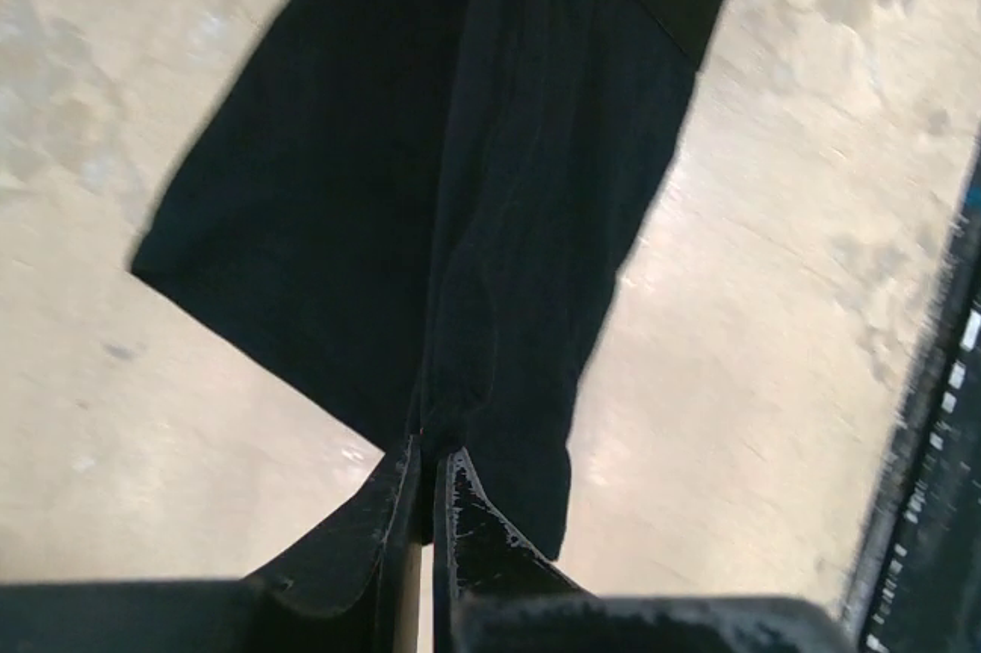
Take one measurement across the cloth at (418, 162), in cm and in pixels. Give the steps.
Physical size ≈ 18.6 cm
Edge pixels: (253, 55), (613, 289)
Size in pixels = √((613 - 253)² + (289 - 55)²) = 429 px
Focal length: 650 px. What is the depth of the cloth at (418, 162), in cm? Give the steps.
Distance = focal length × physical size / size in pixels = 650 × 18.6 / 429 = 28.2 cm
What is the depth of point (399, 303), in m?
0.290
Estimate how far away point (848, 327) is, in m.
0.316
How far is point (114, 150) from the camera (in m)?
0.274
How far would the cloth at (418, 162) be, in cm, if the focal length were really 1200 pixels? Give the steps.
Distance = focal length × physical size / size in pixels = 1200 × 18.6 / 429 = 52.0 cm
